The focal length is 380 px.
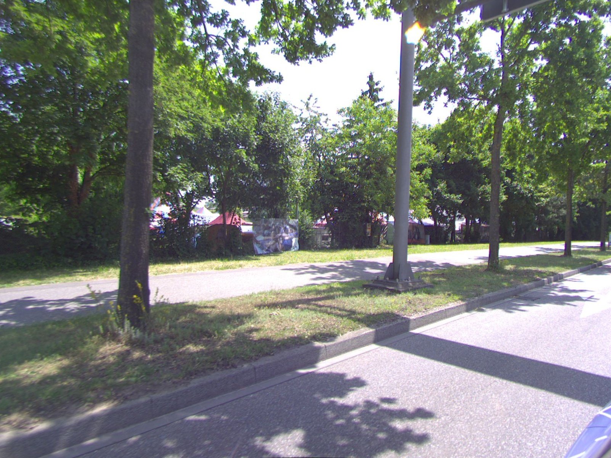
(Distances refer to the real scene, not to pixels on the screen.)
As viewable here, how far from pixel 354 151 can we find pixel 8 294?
2314 cm

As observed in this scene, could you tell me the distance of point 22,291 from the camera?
6.76m

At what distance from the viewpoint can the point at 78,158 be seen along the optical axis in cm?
1531

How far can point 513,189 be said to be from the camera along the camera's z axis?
34628mm

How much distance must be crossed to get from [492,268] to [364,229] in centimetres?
1588

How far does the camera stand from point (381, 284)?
27.0ft

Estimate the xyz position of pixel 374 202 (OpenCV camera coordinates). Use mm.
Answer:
(4191, -1528, 23026)

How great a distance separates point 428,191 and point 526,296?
896 inches

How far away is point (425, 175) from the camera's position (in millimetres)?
31015

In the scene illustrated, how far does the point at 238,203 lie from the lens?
18278 mm

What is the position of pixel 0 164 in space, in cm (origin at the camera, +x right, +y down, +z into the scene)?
(-953, -194, 1187)

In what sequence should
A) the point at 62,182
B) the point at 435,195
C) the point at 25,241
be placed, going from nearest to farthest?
the point at 25,241 < the point at 62,182 < the point at 435,195

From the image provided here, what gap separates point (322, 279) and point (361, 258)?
5059 mm

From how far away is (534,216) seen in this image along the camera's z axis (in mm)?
42784

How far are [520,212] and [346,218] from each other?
1031 inches

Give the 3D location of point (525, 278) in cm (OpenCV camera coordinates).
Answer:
(590, 126, 1016)

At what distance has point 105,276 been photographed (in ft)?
27.6

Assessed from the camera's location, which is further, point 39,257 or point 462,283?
point 39,257

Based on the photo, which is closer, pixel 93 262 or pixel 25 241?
pixel 25 241

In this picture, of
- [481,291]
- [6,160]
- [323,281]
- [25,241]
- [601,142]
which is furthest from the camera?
[601,142]

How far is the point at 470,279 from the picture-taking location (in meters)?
9.89

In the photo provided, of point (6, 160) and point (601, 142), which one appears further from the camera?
point (601, 142)

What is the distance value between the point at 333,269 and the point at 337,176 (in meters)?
13.1
